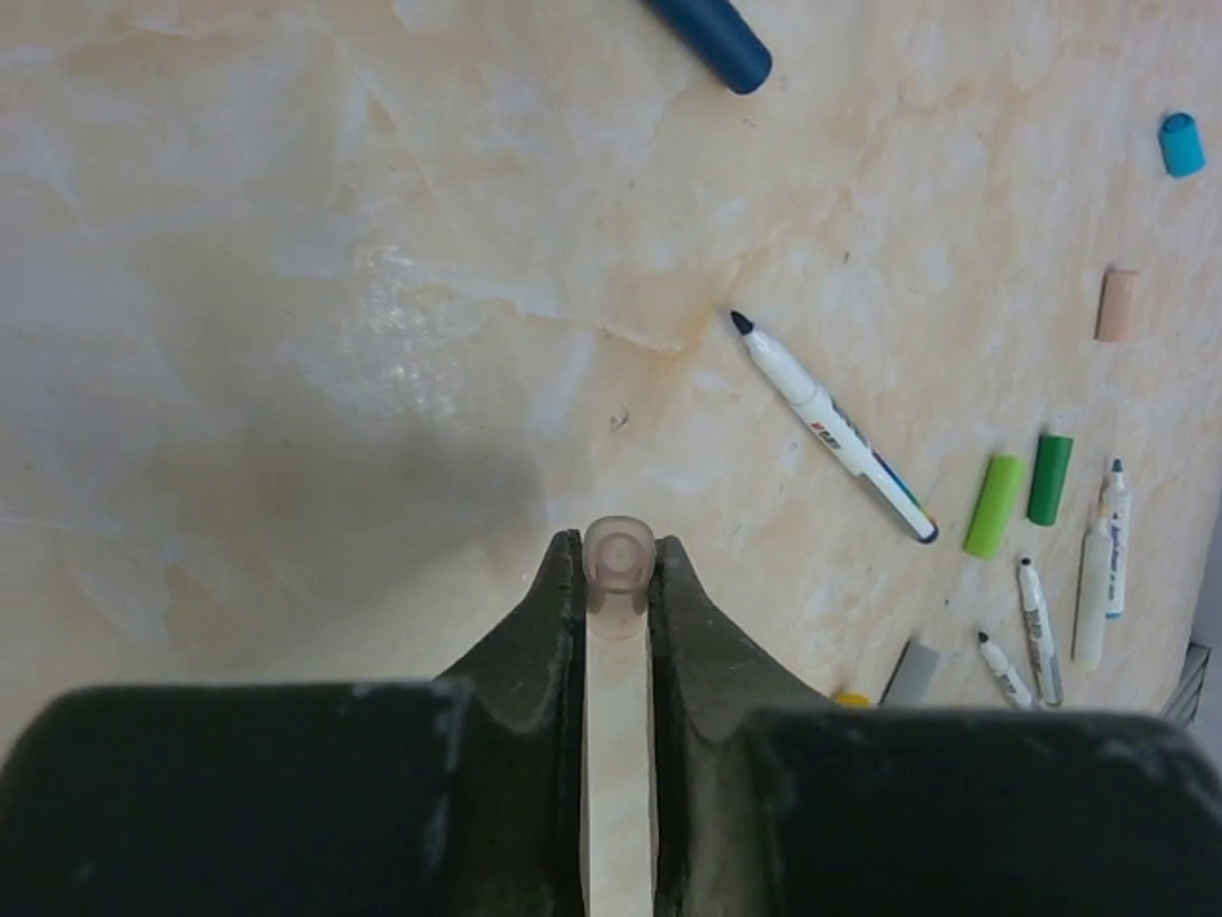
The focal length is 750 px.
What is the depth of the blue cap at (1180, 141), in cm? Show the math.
True size: about 2.8 cm
Edge pixels: (1174, 115), (1188, 175)
Apparent size = sqrt((1188 - 1174)^2 + (175 - 115)^2) = 62 px
Depth = focal length * true size / apparent size = 750 * 2.8 / 62 = 33.9 cm
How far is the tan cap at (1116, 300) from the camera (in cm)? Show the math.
True size: about 3.1 cm
Edge pixels: (1116, 270), (1116, 341)
Apparent size = 341 - 270 = 71 px
Depth = focal length * true size / apparent size = 750 * 3.1 / 71 = 32.7 cm
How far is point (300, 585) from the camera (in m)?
0.13
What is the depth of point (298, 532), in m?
0.13
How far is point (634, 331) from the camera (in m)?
0.17
